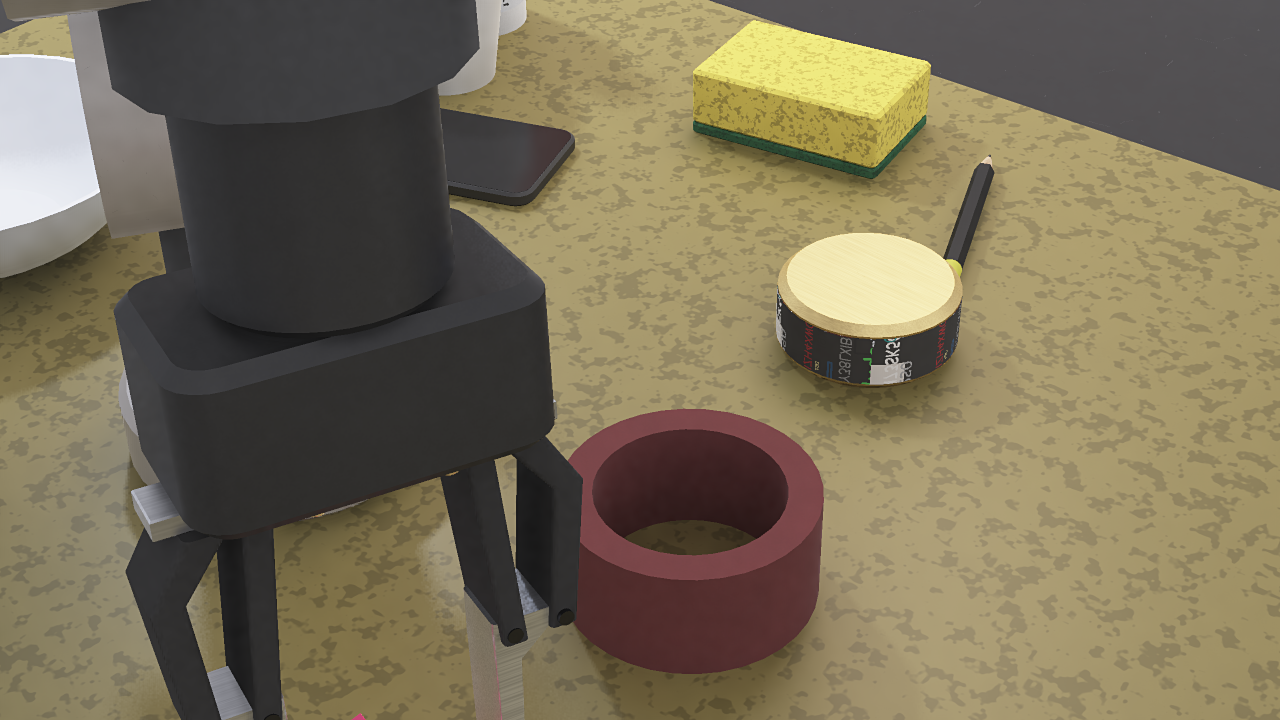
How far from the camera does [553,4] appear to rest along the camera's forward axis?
3.942 feet

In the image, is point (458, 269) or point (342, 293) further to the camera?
point (458, 269)

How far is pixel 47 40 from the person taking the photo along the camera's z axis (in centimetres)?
117.0

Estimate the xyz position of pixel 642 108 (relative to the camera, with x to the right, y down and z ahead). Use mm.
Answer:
(1, -143, 1090)

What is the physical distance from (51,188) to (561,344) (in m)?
0.309

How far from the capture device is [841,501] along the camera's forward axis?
2.650 feet

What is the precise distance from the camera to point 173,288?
0.451 m

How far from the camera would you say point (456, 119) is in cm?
106.5

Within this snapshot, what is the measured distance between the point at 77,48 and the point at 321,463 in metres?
0.318

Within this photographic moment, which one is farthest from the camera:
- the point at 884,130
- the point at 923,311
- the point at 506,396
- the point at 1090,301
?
the point at 884,130

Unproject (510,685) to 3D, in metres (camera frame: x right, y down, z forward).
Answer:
(-0.035, 0.088, 0.518)

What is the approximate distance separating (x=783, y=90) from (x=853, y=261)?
0.539 feet

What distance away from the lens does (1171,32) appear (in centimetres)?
319.6

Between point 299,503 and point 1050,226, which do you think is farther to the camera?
point 1050,226

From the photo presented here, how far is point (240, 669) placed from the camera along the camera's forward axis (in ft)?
1.585

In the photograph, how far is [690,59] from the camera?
1.138 meters

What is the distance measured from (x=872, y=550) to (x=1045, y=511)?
0.256 ft
